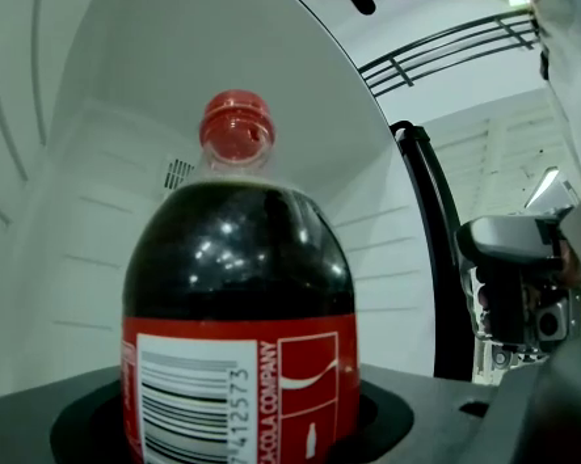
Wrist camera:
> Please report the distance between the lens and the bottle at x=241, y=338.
About 45 mm
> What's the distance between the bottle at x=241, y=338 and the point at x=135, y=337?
About 37 mm
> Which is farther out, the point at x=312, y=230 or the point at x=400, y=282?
The point at x=400, y=282
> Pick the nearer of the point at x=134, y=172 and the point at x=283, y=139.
The point at x=134, y=172
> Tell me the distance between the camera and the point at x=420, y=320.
About 201 mm
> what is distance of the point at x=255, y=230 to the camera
About 62 mm
